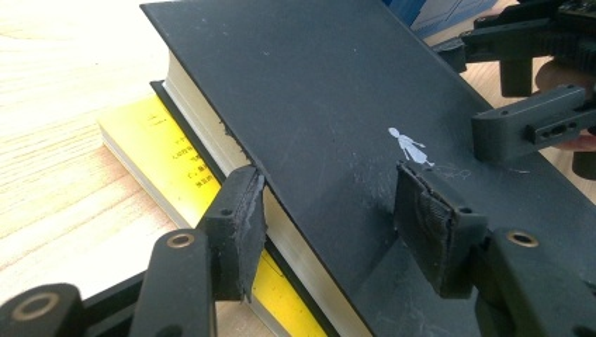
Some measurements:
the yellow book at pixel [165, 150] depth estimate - 13.0cm.
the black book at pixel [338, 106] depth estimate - 11.1cm.
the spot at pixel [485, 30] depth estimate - 20.0cm.
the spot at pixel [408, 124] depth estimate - 12.5cm.
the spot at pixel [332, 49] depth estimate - 13.0cm.
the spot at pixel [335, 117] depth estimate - 10.7cm.
